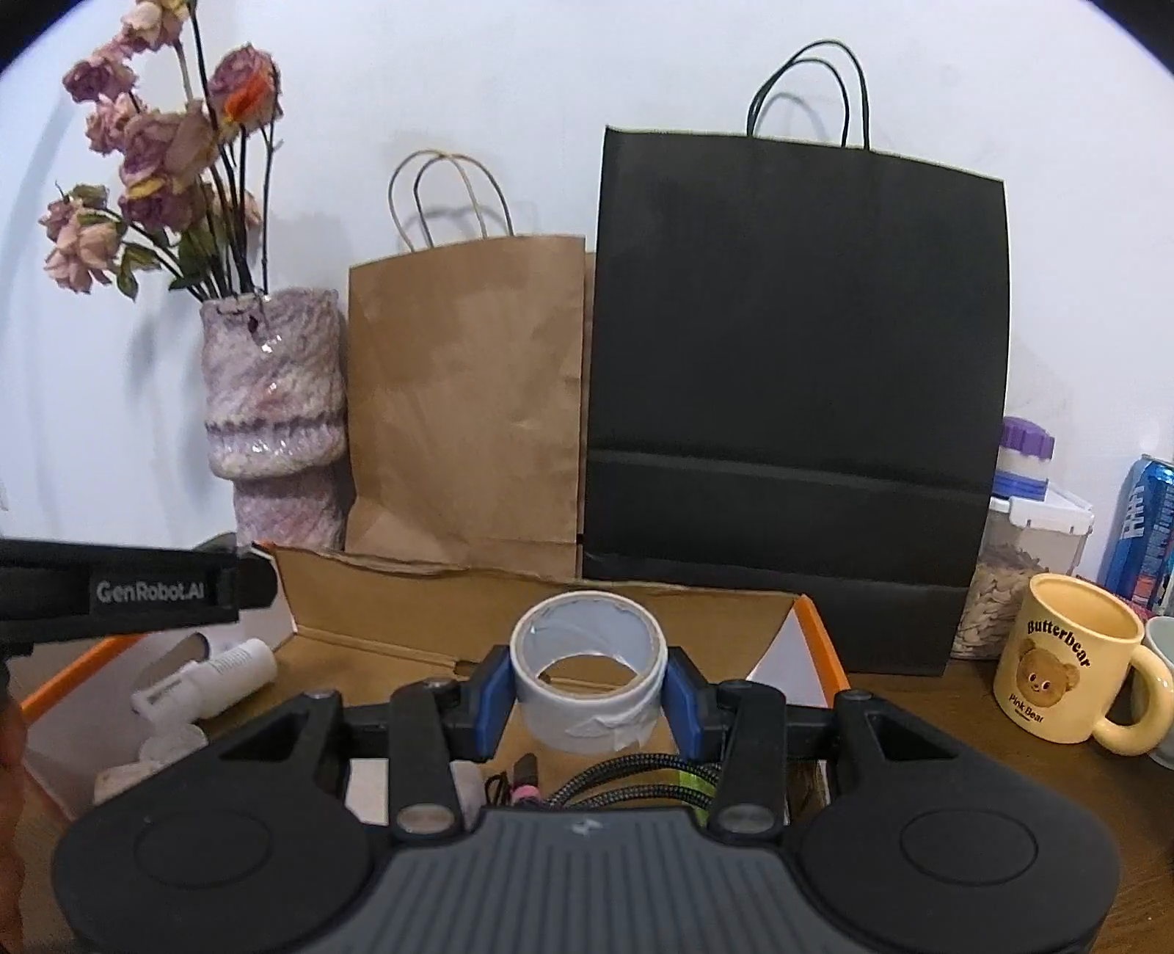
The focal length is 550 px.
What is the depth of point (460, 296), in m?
0.356
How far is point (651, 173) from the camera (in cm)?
26.1
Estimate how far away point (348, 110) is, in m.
0.363
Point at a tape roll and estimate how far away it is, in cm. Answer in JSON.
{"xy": [588, 621], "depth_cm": 15.5}
